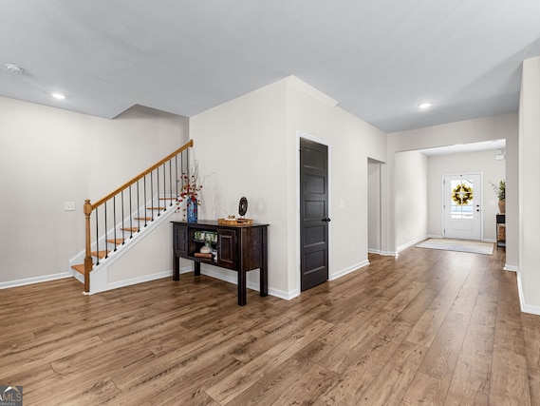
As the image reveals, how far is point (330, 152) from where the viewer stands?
13.4 ft

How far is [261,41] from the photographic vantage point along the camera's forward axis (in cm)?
248

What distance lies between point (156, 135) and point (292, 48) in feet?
11.0

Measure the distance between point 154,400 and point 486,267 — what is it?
550 centimetres

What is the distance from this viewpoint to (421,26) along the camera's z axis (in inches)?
90.9

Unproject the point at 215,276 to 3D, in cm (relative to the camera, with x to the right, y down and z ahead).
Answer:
(-83, 112, 421)

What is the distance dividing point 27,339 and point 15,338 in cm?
13

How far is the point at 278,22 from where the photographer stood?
87.4 inches

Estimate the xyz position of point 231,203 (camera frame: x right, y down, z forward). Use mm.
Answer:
(-565, 13, 3958)

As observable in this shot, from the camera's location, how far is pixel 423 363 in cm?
196

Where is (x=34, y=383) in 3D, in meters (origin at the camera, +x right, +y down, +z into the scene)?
(-1.48, 1.13, 1.71)

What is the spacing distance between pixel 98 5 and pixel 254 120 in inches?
77.6

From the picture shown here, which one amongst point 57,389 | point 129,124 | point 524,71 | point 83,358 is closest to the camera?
point 57,389

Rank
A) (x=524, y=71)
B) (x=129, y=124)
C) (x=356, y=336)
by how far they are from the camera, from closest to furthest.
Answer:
1. (x=356, y=336)
2. (x=524, y=71)
3. (x=129, y=124)

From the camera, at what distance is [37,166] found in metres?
3.94

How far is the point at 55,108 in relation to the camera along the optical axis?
13.4 feet

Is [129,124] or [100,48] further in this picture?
[129,124]

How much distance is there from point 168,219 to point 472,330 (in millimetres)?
3992

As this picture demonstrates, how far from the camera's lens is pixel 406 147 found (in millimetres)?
5715

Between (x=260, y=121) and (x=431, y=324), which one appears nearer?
(x=431, y=324)

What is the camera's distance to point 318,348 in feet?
7.09

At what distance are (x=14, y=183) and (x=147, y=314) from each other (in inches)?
112

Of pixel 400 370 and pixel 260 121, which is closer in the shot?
pixel 400 370
